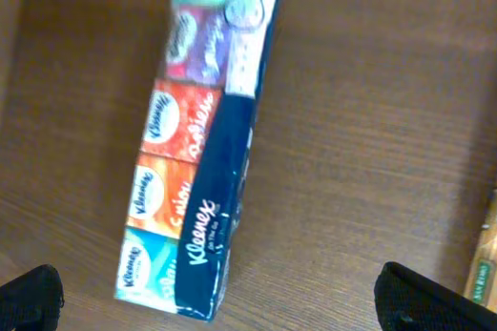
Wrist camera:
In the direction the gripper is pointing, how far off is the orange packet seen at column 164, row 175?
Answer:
Looking down the gripper's axis, the fingertips are behind the orange packet seen at column 164, row 175 by 120mm.
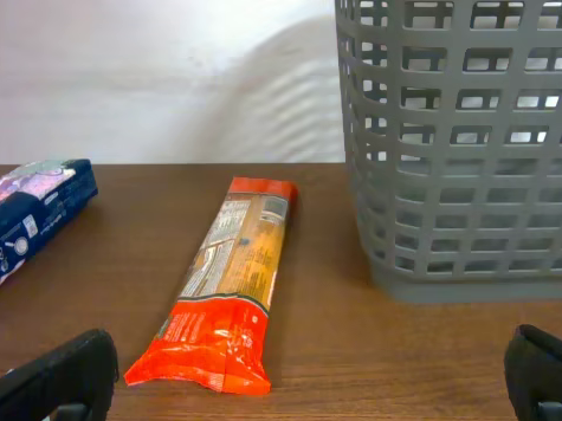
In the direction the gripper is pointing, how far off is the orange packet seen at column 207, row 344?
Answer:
Looking down the gripper's axis, the fingertips are behind the orange packet seen at column 207, row 344 by 127mm.
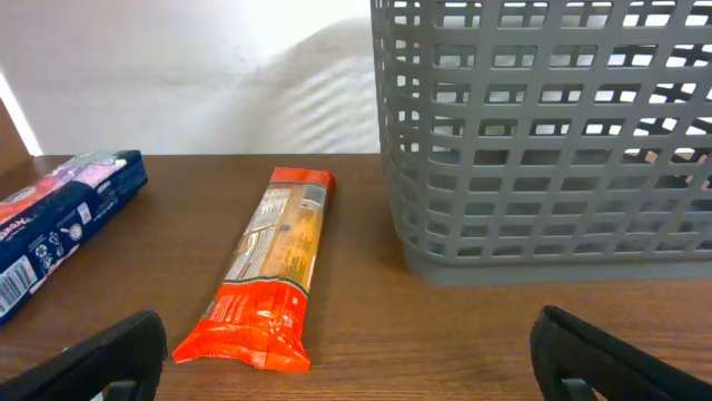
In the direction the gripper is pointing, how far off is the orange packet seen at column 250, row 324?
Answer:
Looking down the gripper's axis, the fingertips are behind the orange packet seen at column 250, row 324 by 127mm.
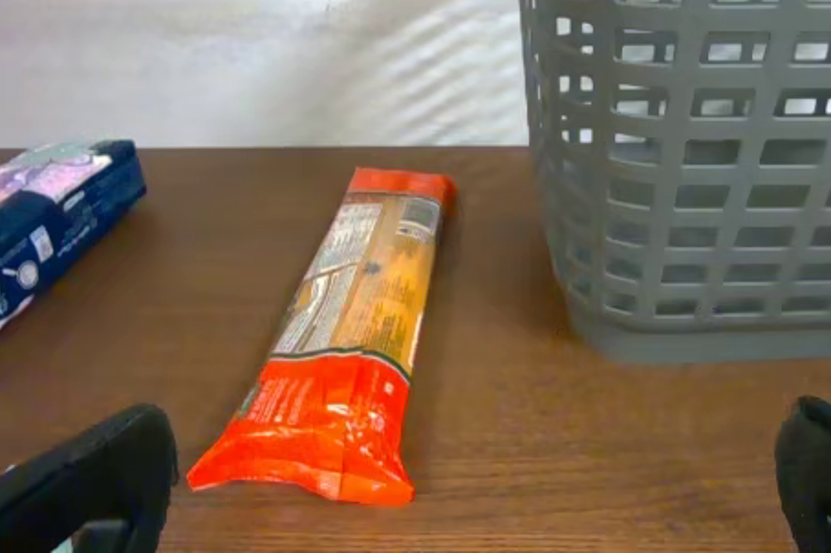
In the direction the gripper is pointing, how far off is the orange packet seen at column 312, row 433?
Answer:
Looking down the gripper's axis, the fingertips are behind the orange packet seen at column 312, row 433 by 125mm.
